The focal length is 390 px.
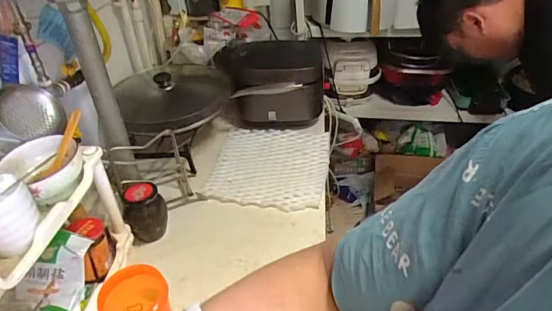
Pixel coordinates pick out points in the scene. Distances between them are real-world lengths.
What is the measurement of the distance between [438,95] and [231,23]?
1.083 m

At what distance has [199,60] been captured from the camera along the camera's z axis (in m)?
1.251

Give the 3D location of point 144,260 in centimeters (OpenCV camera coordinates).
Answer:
(-27.2, 21.5, 81.4)

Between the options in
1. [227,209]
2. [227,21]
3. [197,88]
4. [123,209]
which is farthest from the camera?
[227,21]

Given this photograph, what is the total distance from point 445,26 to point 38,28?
998mm

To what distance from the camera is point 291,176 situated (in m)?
0.979

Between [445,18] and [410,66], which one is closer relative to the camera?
[445,18]

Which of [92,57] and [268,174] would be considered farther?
[268,174]

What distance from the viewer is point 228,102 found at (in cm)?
108.2

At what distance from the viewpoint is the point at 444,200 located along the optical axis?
26.8cm

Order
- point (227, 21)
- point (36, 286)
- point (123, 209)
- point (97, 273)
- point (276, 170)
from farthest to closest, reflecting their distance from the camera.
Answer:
point (227, 21), point (276, 170), point (123, 209), point (97, 273), point (36, 286)

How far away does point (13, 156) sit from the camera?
0.646m

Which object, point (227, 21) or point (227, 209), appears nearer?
point (227, 209)

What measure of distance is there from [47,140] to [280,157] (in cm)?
56.0

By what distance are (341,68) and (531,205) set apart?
1.566 metres

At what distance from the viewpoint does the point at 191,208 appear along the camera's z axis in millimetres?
917

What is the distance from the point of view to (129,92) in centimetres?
106.5

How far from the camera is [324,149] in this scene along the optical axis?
1.068 m

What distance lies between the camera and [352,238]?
1.125ft

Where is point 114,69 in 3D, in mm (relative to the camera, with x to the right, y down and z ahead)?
(-524, -279, 1264)

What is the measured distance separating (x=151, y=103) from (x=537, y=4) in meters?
1.053

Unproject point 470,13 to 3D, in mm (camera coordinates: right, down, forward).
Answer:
(475, -348, 960)

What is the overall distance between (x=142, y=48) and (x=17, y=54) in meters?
0.527
